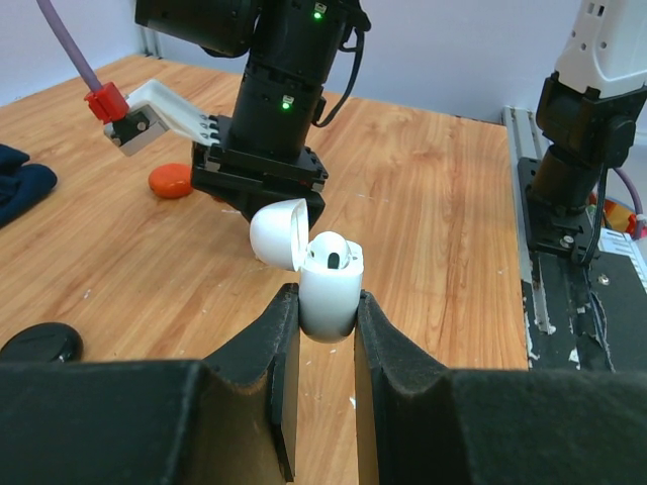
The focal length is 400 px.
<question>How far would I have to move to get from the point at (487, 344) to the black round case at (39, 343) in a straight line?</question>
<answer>32.6 centimeters</answer>
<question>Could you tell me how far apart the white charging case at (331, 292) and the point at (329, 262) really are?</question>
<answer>Roughly 1.0 centimeters.</answer>
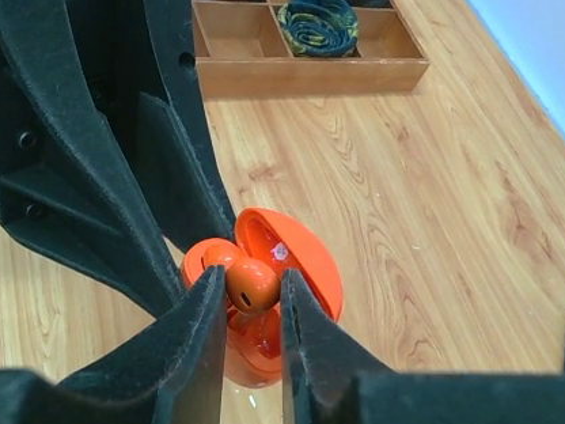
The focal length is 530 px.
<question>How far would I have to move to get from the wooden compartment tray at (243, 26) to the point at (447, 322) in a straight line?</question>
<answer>36.8 centimeters</answer>
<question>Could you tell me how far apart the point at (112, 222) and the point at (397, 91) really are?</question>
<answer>Roughly 51.7 centimeters.</answer>
